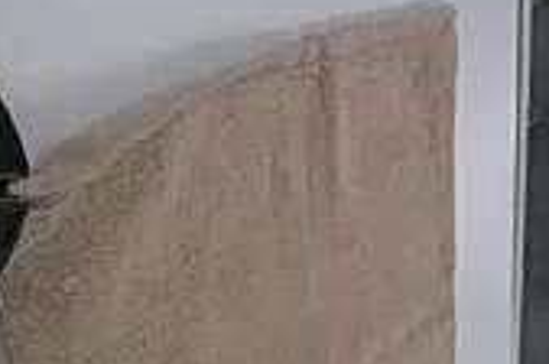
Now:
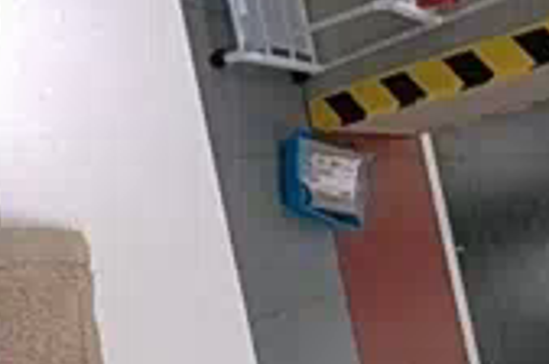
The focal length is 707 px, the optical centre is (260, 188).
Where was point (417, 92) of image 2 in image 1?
out of view
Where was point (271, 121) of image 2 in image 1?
out of view
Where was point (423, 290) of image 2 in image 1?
hidden
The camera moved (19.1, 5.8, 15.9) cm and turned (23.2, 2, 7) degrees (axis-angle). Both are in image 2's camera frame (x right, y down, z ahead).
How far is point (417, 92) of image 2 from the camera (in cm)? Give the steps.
In image 1: out of view, so can't triangulate
Depth by eye ≈ 194.4 cm
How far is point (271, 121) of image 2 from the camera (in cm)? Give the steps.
In image 1: out of view, so can't triangulate
Depth by eye ≈ 195.1 cm
